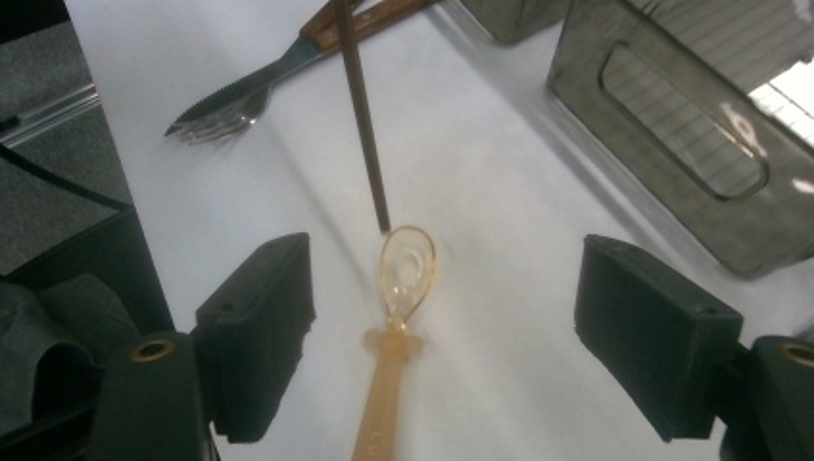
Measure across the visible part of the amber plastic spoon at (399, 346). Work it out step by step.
Actual span ≈ 2.2 cm
Opposite edges: (370, 341), (417, 349)
Apparent span = √((417 - 370)² + (349 - 341)²) = 48 px
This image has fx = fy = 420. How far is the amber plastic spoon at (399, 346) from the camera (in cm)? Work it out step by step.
Distance = focal length · actual span / apparent span = 420 · 2.2 / 48 = 19.3 cm
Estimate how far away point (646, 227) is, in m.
0.212
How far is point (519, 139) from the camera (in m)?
0.237
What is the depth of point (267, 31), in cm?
28.3
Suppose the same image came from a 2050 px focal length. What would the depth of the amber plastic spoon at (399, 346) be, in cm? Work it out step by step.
Distance = focal length · actual span / apparent span = 2050 · 2.2 / 48 = 94.0 cm
